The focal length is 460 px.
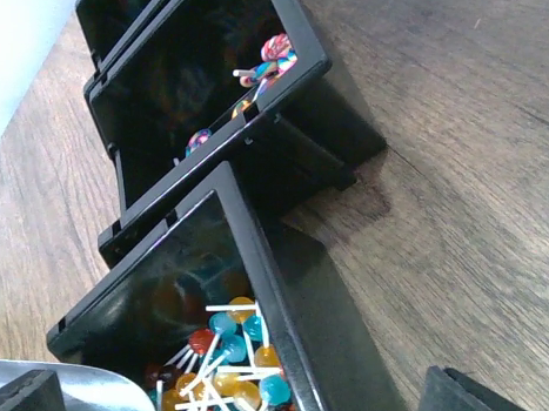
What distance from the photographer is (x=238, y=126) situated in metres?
0.183

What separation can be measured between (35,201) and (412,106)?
42.2 centimetres

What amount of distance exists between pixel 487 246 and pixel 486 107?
0.062 metres

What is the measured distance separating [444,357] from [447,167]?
8.2 cm

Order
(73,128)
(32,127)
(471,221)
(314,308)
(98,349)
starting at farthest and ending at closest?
1. (32,127)
2. (73,128)
3. (98,349)
4. (471,221)
5. (314,308)

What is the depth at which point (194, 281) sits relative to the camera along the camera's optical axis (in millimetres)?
223

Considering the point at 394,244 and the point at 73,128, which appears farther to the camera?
the point at 73,128

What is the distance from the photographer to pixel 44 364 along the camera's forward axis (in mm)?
234

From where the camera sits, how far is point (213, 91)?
0.297 meters

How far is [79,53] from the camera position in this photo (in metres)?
0.546

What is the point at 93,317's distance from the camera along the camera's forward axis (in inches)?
8.54

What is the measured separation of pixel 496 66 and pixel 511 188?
59 mm

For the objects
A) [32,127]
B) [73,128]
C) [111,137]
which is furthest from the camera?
[32,127]

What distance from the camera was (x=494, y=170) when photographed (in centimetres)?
19.7

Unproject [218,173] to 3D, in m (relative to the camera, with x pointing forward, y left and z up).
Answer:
(0.181, 0.022, 0.013)

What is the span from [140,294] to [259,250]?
0.090 m

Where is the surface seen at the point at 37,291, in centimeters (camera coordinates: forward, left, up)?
(42.0, 22.9, -8.3)

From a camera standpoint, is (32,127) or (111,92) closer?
(111,92)

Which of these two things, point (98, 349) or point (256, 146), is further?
point (98, 349)

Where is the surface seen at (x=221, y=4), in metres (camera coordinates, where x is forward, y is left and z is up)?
(0.261, 0.030, 0.113)

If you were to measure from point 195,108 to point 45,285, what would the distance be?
0.243 metres

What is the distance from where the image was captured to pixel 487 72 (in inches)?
8.44

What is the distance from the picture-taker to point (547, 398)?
159 mm
